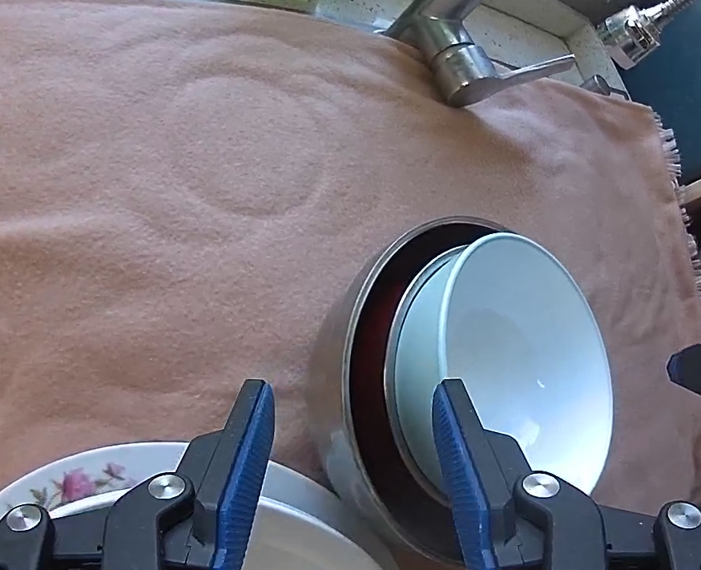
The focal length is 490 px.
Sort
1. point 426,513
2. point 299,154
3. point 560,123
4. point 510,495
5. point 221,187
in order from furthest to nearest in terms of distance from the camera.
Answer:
point 560,123 > point 299,154 > point 221,187 > point 426,513 > point 510,495

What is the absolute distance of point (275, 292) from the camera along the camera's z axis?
0.224m

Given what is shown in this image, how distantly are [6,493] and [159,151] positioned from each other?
16.3 cm

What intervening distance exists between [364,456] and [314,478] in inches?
2.78

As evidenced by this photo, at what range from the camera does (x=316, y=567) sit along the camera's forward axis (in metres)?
0.156

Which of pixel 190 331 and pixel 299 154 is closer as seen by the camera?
pixel 190 331

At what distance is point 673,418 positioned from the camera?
0.389 metres

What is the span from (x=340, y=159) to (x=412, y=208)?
0.051 metres

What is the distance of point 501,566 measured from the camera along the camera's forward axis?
0.217ft

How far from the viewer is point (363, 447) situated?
0.151 metres

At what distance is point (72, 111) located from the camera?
0.196 meters

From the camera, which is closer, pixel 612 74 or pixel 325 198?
pixel 325 198

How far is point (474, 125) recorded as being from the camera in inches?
12.98

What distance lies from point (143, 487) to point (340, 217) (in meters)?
0.195

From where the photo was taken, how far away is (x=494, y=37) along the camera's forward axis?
0.469 metres

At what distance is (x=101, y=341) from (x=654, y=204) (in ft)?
1.744

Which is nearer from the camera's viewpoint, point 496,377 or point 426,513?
point 426,513

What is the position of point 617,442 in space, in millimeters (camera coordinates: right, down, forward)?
(209, 126, 333)

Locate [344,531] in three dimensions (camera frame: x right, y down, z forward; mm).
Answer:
(-2, 99, 181)

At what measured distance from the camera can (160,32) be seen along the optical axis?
232 mm

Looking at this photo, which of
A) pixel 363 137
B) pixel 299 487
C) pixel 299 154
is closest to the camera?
pixel 299 487

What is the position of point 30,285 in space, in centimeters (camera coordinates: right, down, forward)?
(-12.9, 0.2, 16.9)

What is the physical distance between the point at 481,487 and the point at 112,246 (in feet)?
0.569
